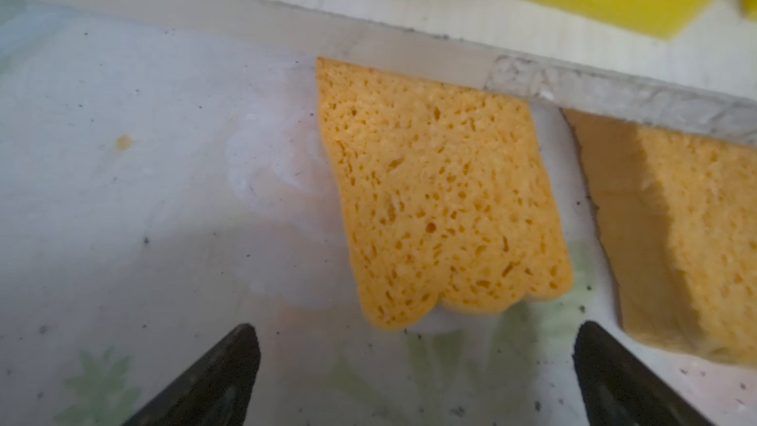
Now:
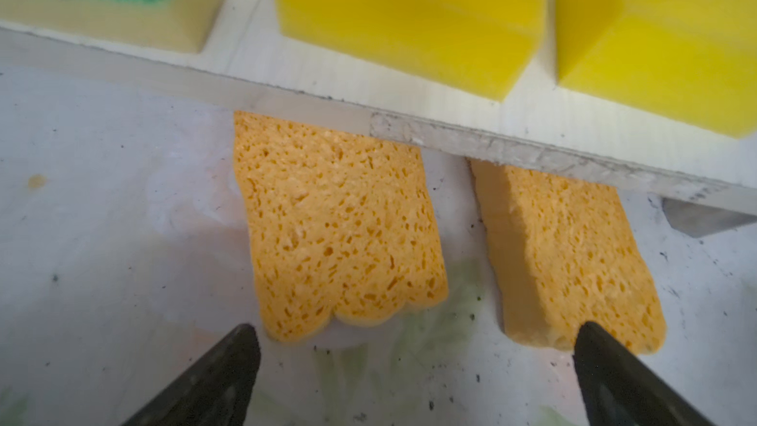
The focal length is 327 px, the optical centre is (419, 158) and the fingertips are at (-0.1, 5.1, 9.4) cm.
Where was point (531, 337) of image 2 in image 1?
[667, 341]
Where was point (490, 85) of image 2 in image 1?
[662, 16]
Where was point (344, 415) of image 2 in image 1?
[440, 406]
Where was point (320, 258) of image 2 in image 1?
[421, 235]
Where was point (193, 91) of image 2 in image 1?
[279, 35]
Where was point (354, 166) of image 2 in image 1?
[454, 128]
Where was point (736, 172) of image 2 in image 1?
out of view
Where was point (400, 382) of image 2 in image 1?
[500, 377]
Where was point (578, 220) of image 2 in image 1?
[735, 201]
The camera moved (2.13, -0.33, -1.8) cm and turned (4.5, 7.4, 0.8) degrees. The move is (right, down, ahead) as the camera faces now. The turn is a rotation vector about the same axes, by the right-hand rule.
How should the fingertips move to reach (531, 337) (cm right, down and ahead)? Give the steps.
Match in image 1: (667, 341)
Lens distortion: small
Without the rotation = (667, 341) rotated by (-4.5, -7.4, -0.8) degrees = (618, 356)
Disparity in x = 618 - 531 = 87 px
Pixels from centre = 618 - 419 = 199 px
Depth = (focal length * move right - pixels from centre * move ahead) / disparity = (327 * 2.13 - 199 * (-1.8)) / 87 = (696.51 - (-358.2)) / 87 = 1054.71 / 87 = 12.1 cm
Right of the camera: about 4.2 cm
Down from the camera: about 6.2 cm
From the fingertips = (right, down, depth) - fingertips = (4.2, 6.2, 12.1) - (-0.1, 5.1, 9.4) = (4.3, 1.1, 2.7) cm
Between the fingers? no
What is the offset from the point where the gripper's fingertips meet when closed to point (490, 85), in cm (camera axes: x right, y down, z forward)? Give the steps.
Match in image 1: (662, 16)
Lens distortion: small
Without the rotation = (662, 16) rotated by (-4.5, -7.4, -0.8) degrees = (595, 53)
Disparity in x = 595 - 490 = 105 px
Pixels from centre = 595 - 419 = 176 px
Depth = (focal length * move right - pixels from centre * move ahead) / disparity = (327 * 2.13 - 176 * (-1.8)) / 105 = (696.51 - (-316.8)) / 105 = 1013.31 / 105 = 9.7 cm
Right of the camera = (x - centre x) * depth / focal length = (490 - 419) * 9.7 / 327 = 2.1 cm
Down from the camera = (y - centre y) * depth / focal length = (85 - 158) * 9.7 / 327 = -2.2 cm
From the fingertips = (right, down, depth) - fingertips = (2.1, -2.2, 9.7) - (-0.1, 5.1, 9.4) = (2.2, -7.3, 0.3) cm
Between the fingers? no
